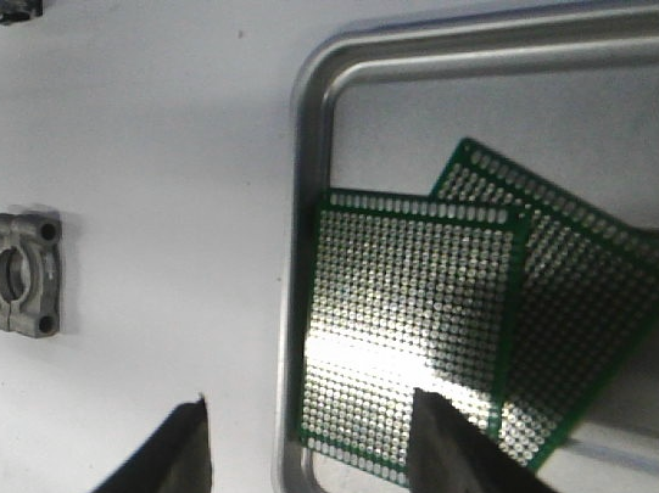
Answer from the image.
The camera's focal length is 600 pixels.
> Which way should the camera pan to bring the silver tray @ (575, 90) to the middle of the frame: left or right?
Right
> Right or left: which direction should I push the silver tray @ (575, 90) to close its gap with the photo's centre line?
Left
